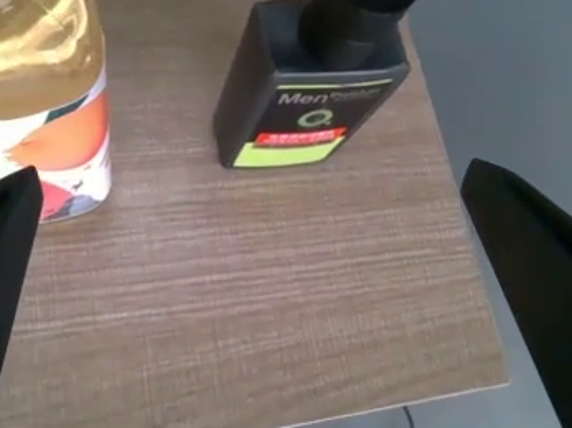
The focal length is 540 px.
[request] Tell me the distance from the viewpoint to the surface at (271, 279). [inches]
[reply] about 11 in
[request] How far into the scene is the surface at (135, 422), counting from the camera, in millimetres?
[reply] about 246 mm
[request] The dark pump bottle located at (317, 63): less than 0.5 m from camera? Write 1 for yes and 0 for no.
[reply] 1
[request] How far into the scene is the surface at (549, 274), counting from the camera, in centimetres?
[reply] about 10 cm
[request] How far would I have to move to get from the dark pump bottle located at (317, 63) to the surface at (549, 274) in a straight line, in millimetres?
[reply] about 132 mm
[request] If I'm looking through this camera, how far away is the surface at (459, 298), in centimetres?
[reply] about 32 cm
